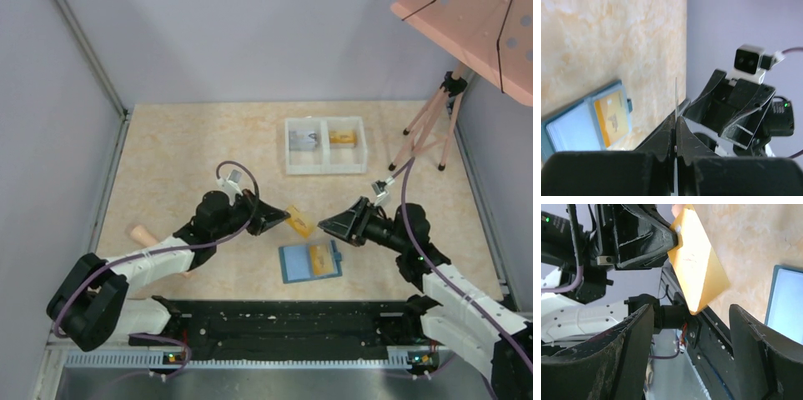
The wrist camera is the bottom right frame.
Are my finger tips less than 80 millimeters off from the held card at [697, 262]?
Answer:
yes
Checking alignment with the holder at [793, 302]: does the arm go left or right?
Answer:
right
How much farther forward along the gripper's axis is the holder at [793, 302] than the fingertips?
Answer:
65 millimeters
